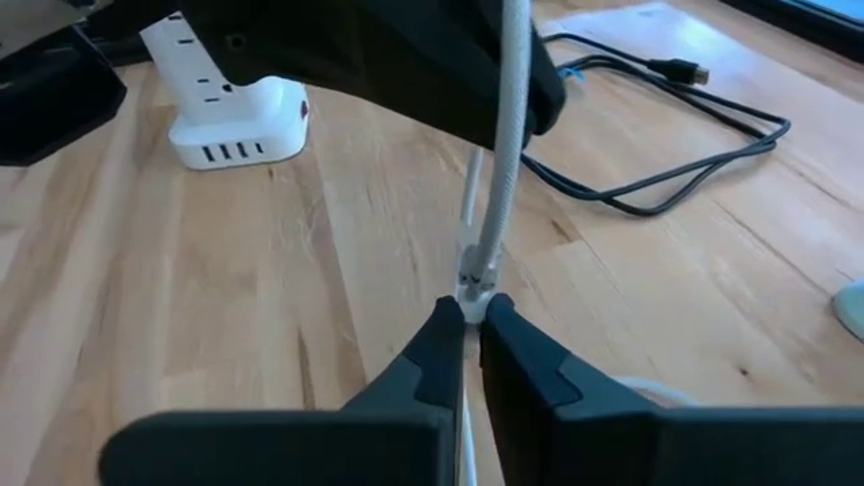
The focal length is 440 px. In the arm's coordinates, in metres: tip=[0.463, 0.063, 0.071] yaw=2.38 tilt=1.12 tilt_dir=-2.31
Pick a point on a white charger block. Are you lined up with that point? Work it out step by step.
White charger block: pixel (240, 123)
Where the gripper would land if lowered straight down: (474, 318)
Offset right in the picture: about -0.138 m
Offset up in the picture: about 0.190 m
Picture right, in the arm's axes = (cos(yaw), sin(yaw)) = (cos(2.38), sin(2.38)) = (-0.724, 0.690)
Picture up, in the arm's axes = (-sin(yaw), cos(yaw)) = (-0.690, -0.724)
Move = offset right * picture right + offset up * picture up = -0.138 * (-0.724, 0.690) + 0.190 * (-0.690, -0.724) = (-0.031, -0.233) m
New position = tip + move = (0.463, 0.063) + (-0.031, -0.233) = (0.432, -0.170) m
Distance to move = sqrt((-0.031)^2 + (-0.233)^2) = 0.235 m
Lined up (within 0.02 m)? 0.235 >= 0.02, so no
